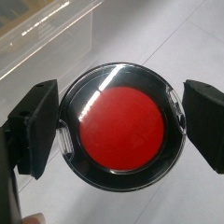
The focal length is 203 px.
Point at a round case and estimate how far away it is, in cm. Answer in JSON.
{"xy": [121, 126], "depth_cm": 8.8}
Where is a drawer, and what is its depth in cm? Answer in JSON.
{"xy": [4, 47], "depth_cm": 11.8}
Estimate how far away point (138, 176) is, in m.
0.085
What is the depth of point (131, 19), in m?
0.270
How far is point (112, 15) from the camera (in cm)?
27.1
